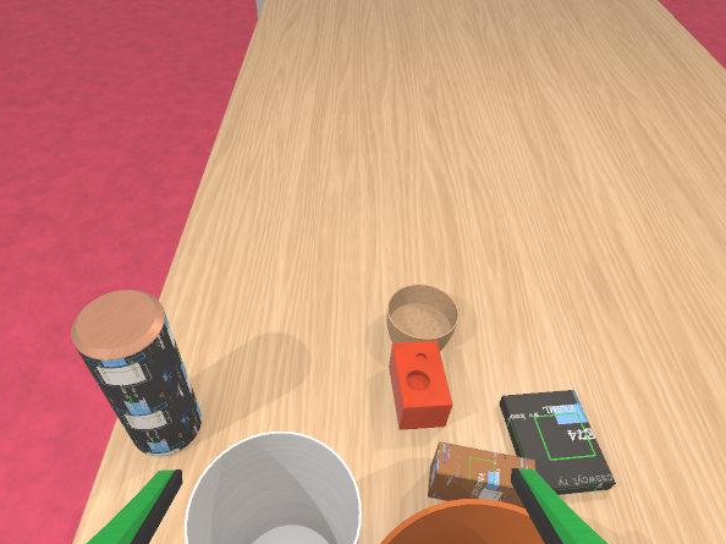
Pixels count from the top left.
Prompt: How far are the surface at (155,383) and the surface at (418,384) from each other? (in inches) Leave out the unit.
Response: 7.6

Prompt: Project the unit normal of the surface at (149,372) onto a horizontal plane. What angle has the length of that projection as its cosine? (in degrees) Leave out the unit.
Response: 0

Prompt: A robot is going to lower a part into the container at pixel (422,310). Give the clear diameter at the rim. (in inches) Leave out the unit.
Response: 2.4

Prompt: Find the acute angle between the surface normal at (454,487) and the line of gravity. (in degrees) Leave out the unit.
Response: 90

